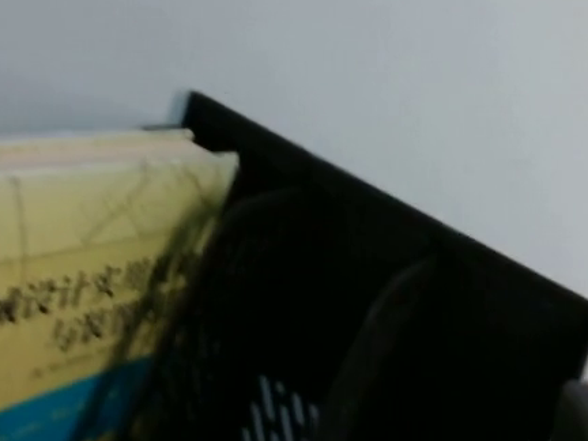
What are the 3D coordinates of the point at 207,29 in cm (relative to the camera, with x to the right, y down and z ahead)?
(-4.4, -9.8, 41.9)

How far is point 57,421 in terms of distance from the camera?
390mm

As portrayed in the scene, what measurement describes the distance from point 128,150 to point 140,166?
0.045 ft

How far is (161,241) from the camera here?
0.40 m

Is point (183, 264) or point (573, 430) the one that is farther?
point (183, 264)

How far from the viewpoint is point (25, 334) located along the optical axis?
1.131 feet

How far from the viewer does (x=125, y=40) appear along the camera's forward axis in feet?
1.39

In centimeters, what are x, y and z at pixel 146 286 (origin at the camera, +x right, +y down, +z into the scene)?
(-7.2, 3.2, 40.1)

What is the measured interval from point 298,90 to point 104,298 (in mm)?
142

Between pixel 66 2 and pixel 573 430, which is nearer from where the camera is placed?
pixel 573 430

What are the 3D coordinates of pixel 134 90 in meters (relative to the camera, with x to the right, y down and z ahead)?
(-0.084, -0.069, 0.432)

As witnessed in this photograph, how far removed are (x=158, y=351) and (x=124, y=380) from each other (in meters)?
0.02

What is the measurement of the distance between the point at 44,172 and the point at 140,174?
5.5cm

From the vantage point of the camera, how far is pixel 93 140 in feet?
1.19

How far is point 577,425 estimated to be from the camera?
0.10m

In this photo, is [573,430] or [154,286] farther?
[154,286]

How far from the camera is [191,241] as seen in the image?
41.5 cm

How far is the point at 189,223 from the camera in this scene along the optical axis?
0.41 m

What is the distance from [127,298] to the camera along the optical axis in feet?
1.29

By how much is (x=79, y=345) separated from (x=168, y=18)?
0.556 feet

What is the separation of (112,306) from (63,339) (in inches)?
1.14
